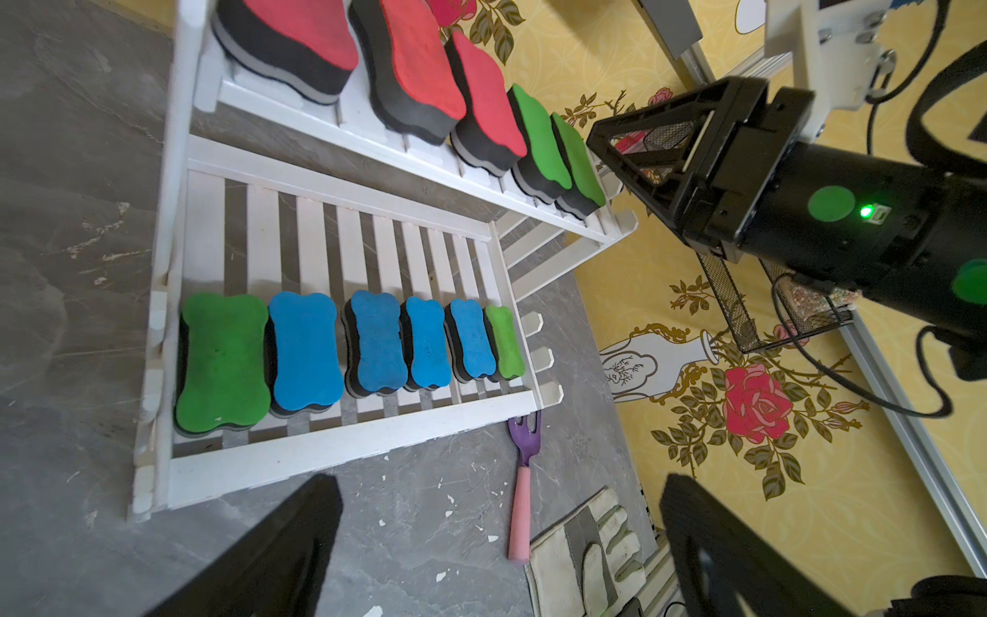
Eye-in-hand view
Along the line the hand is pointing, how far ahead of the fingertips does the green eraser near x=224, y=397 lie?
2.9 inches.

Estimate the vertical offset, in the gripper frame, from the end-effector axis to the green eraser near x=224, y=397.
Down 1.3 inches.

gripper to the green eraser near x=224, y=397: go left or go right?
Left.

